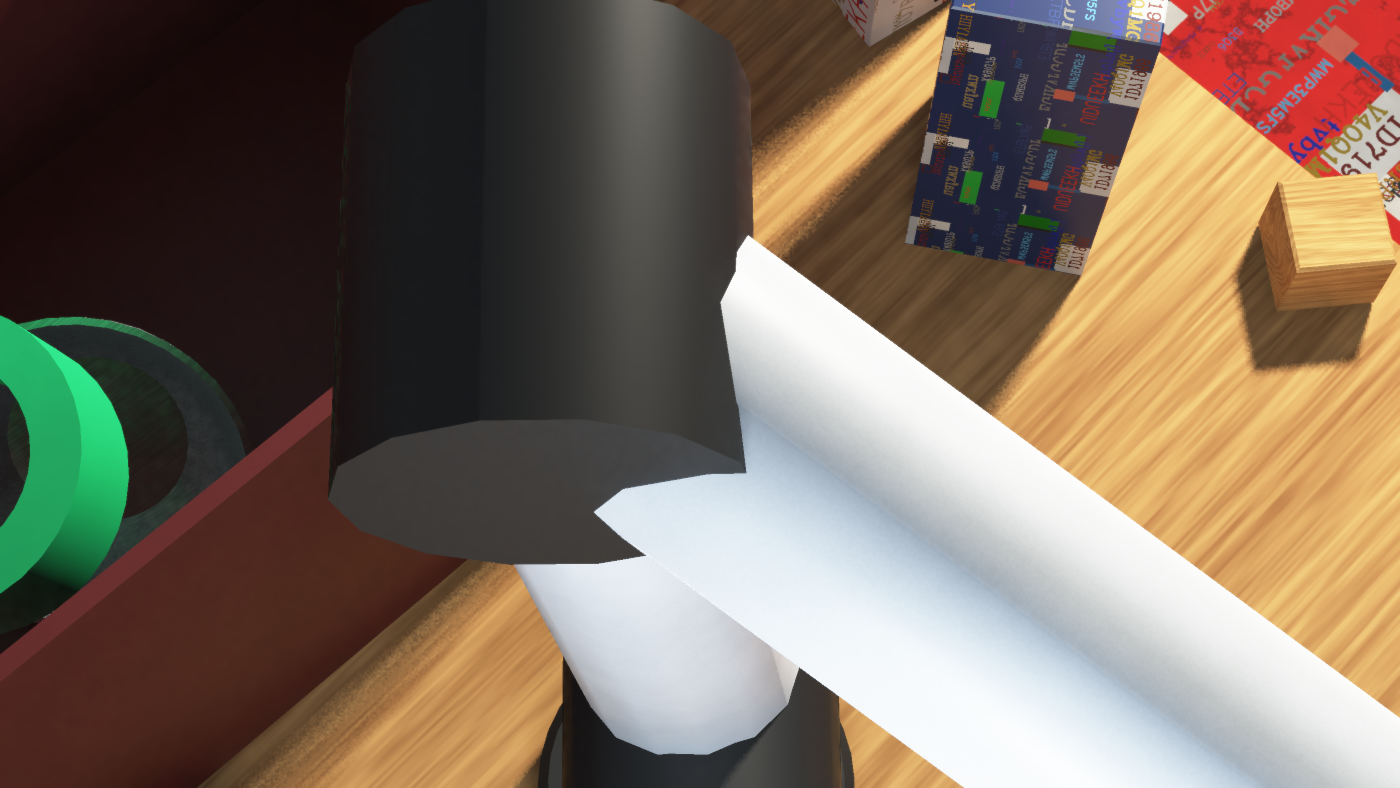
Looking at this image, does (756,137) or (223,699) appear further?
(756,137)

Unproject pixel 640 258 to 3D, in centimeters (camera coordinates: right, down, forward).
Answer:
(-1.2, -2.7, 53.6)

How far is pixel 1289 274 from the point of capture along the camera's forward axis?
3.535ft

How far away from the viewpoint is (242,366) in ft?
3.561

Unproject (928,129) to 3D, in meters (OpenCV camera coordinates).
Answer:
(0.088, -0.102, 1.018)

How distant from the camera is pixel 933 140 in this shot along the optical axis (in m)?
1.025

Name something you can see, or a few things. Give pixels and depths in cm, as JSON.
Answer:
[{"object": "cube", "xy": [1327, 242], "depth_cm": 107.0}]

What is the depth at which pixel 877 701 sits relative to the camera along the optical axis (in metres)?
0.566

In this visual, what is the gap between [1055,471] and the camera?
22.61 inches

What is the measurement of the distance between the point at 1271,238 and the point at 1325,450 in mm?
91

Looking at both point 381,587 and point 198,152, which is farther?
point 198,152

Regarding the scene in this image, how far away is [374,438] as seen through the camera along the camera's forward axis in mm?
530

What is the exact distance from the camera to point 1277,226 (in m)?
1.088

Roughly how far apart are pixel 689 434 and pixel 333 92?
0.640 m

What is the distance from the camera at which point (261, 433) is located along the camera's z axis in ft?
3.525

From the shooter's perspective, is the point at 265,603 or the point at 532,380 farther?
the point at 265,603

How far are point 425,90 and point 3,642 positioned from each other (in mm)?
558

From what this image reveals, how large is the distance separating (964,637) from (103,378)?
1.856ft
